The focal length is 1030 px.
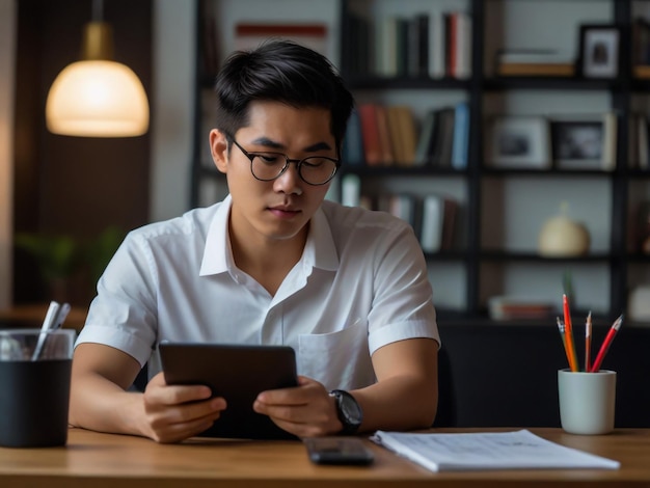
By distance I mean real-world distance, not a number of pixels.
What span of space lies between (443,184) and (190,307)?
323 centimetres

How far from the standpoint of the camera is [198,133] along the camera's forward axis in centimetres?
488

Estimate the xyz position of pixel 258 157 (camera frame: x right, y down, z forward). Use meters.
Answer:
(-0.12, -0.15, 1.81)

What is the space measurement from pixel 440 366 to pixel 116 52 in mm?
3441

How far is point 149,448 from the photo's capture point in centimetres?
142

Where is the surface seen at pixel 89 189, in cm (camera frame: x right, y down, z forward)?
(-113, -26, 498)

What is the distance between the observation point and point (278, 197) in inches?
71.6

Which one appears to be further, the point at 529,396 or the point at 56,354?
the point at 529,396

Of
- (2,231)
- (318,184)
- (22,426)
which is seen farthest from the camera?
(2,231)

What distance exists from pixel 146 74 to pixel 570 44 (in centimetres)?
207

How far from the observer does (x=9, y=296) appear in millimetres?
4742

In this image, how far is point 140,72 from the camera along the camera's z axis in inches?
196

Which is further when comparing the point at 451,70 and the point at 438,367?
the point at 451,70

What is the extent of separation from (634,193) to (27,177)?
294 centimetres

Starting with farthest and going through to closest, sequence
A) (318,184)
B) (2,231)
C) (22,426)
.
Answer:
(2,231) > (318,184) > (22,426)

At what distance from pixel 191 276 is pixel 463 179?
3219 mm

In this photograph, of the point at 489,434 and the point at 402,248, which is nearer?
the point at 489,434

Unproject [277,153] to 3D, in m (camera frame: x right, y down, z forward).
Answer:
(-0.08, -0.16, 1.80)

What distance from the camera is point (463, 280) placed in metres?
5.04

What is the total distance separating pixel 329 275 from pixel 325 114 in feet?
1.09

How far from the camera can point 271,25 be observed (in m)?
4.98

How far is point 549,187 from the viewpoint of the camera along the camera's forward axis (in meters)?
5.09

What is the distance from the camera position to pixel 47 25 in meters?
4.95
